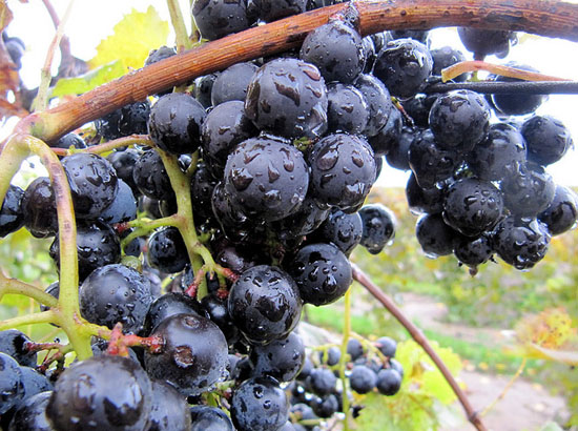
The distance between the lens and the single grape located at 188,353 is 14.1 cm.
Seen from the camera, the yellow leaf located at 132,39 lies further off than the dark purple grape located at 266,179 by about 12.7 cm.
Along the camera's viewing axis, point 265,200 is 14.5 cm out.
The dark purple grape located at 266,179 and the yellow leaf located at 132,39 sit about 14.9 cm from each other.
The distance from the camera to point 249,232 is 16.8 cm.
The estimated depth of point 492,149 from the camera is 18.2 cm.
